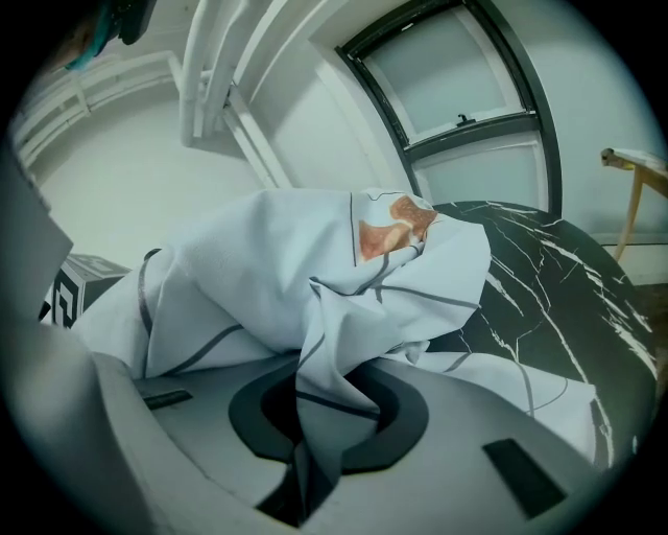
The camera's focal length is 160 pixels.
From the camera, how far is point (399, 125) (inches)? approx. 29.2 in
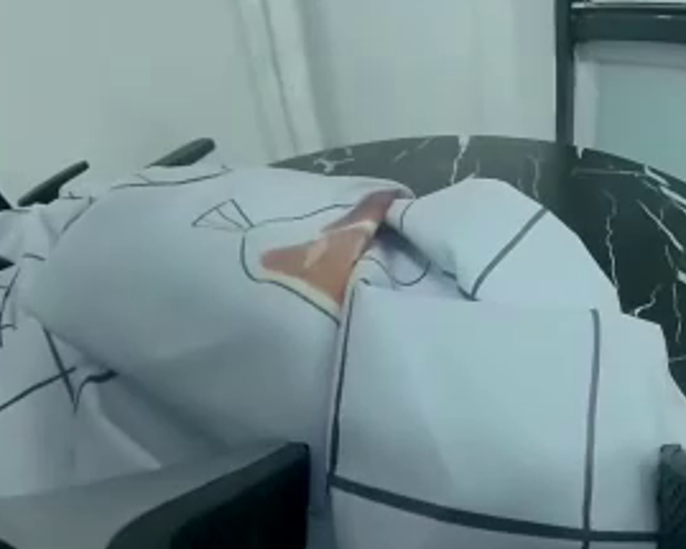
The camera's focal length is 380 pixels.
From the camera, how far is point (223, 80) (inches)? approx. 55.1 in
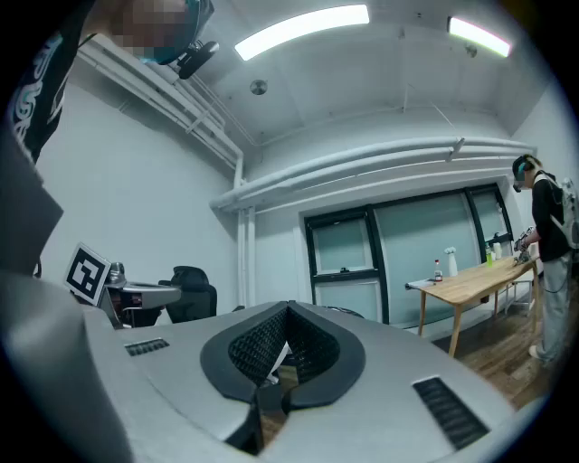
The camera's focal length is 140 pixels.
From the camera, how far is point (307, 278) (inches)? approx. 64.0 in
